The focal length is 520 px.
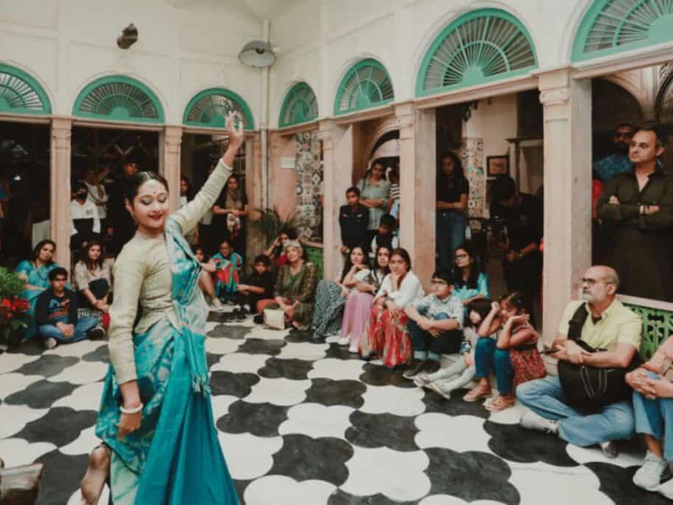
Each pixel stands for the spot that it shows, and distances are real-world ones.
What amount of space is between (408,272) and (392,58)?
2448mm

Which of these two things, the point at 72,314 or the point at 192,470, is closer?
the point at 192,470

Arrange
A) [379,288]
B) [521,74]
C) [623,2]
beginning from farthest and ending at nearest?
1. [379,288]
2. [521,74]
3. [623,2]

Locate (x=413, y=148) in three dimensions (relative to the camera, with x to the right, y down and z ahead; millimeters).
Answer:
(824, -1118, 5602)

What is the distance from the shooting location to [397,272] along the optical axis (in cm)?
514

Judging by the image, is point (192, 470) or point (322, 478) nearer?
point (192, 470)

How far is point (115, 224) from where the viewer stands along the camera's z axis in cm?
846

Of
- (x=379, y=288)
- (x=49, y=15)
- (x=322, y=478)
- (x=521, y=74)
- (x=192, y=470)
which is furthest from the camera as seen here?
(x=49, y=15)

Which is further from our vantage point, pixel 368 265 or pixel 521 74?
pixel 368 265

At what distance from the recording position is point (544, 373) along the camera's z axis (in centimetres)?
391

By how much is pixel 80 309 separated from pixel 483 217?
5.98m

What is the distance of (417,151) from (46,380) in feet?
13.8

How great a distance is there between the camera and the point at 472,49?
4.92m

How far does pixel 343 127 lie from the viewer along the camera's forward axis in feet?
23.0

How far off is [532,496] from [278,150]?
6619 millimetres

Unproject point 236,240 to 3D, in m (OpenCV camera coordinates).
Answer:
(-1.62, -0.19, 8.45)

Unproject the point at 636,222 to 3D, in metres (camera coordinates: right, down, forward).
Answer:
(2.20, -0.22, 3.82)

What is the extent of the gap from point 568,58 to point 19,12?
6.47m

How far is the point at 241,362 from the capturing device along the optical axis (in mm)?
5066

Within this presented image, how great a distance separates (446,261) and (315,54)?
11.2 ft

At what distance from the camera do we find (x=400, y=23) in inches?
223

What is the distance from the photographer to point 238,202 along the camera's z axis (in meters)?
8.31

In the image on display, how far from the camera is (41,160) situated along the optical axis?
9.57m
